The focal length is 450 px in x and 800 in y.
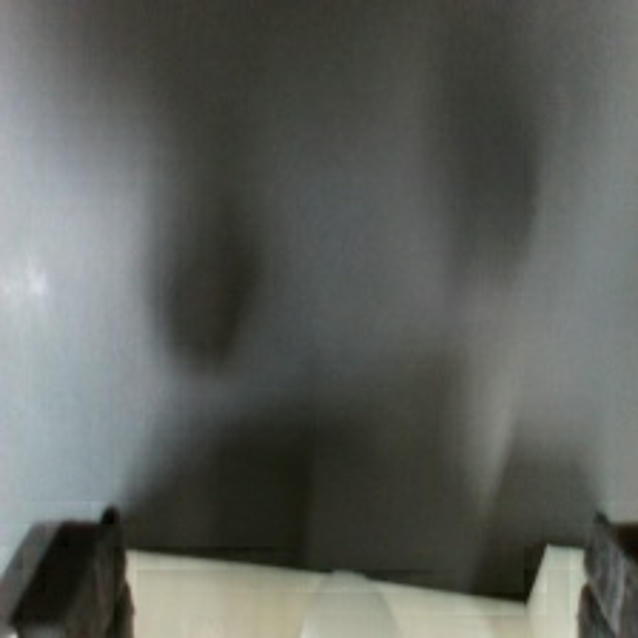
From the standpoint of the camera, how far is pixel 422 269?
0.094 meters

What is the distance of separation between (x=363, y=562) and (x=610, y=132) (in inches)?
3.19

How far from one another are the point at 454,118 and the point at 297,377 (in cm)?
4.5

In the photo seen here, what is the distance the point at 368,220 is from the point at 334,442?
3.4 cm

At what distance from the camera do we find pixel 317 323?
9.7 centimetres

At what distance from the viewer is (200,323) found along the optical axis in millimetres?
96

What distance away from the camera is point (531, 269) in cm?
9.6

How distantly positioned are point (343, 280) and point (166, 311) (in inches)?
1.46

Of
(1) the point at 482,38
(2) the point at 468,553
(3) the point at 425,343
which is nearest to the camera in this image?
(1) the point at 482,38

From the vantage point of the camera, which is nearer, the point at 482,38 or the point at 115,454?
the point at 482,38

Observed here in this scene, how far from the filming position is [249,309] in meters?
0.095

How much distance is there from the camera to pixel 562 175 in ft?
0.292

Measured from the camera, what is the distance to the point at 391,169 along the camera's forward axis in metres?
0.087

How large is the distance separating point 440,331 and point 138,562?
0.077 metres

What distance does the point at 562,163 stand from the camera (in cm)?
8.8

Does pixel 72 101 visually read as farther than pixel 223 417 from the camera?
No

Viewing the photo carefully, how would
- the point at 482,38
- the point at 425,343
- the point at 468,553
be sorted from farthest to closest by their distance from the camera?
the point at 468,553 > the point at 425,343 > the point at 482,38

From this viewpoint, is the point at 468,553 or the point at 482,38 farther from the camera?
the point at 468,553

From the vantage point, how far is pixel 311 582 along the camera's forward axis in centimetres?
12.0

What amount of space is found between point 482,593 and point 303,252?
0.267ft

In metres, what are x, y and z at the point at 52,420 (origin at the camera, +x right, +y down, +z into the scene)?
(-0.061, 0.013, 0.102)

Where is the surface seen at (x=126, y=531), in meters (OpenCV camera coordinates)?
(-0.049, 0.031, 0.113)

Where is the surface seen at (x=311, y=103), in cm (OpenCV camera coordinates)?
(-0.2, -2.1, 8.2)
